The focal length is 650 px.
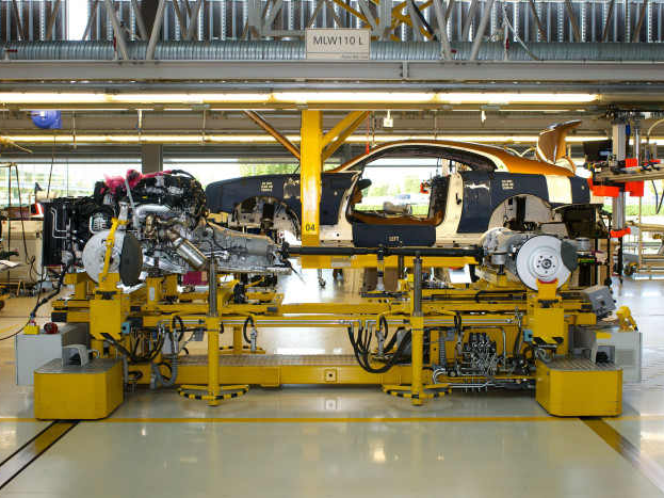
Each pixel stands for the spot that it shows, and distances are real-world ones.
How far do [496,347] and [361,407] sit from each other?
4.24 feet

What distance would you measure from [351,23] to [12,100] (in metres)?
7.83

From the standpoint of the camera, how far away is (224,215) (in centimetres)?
936

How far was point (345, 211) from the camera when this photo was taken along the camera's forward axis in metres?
8.12

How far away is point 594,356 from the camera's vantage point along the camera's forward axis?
16.3ft

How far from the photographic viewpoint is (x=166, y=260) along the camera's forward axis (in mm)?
5623

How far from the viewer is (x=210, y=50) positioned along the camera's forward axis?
6605 millimetres

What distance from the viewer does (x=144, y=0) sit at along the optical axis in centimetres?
834

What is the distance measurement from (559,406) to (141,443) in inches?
116

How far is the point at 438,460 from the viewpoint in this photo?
3.92m

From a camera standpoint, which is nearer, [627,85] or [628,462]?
[628,462]

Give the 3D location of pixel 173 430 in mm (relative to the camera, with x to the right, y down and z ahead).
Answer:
(-1096, 1251, 4481)

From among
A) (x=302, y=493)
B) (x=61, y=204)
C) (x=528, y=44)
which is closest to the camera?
(x=302, y=493)

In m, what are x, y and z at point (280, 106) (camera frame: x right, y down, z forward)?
(-0.60, -1.67, 7.57)

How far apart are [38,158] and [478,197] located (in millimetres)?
15081

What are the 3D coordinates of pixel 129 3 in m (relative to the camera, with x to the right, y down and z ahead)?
(-4.03, -4.88, 12.92)

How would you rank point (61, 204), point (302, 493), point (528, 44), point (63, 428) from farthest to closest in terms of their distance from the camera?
point (528, 44), point (61, 204), point (63, 428), point (302, 493)

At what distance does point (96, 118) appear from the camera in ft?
43.5

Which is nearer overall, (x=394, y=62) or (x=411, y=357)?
(x=411, y=357)

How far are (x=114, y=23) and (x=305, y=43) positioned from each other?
182 centimetres

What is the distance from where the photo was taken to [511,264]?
549cm

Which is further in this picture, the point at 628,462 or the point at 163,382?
the point at 163,382

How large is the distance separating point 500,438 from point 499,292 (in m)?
1.72
